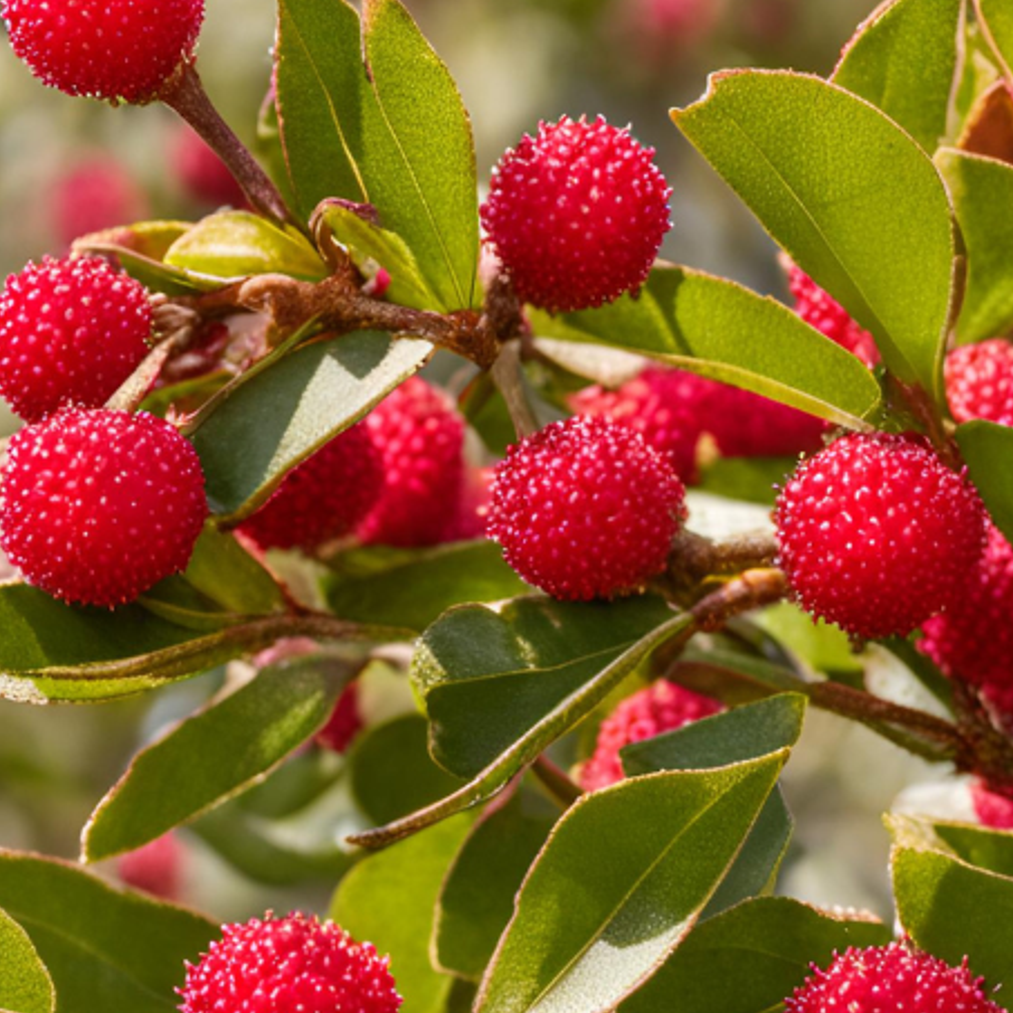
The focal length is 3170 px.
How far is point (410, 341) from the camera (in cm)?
27.4
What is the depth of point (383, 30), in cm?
27.0
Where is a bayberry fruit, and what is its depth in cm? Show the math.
Pixel: (282, 991)
Opposite edges: (182, 1007), (390, 973)
Apparent span = sqrt((390 - 182)^2 + (1007 - 973)^2) = 211 px
Actual span: about 1.8 cm
Depth = focal length * actual span / apparent span = 3170 * 1.8 / 211 = 27.0 cm
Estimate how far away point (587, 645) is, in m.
0.274
